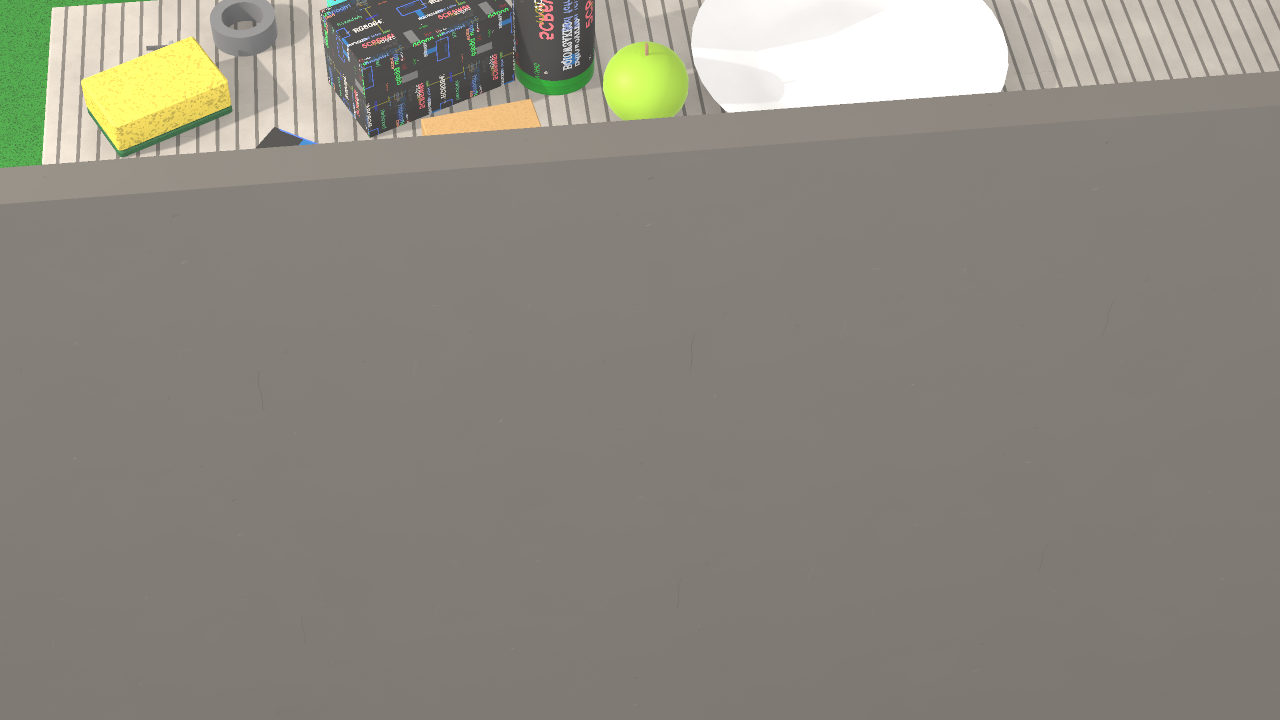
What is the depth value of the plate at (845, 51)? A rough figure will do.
170cm.
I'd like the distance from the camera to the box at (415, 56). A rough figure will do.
161cm.
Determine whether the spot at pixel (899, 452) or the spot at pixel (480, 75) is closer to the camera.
The spot at pixel (899, 452).
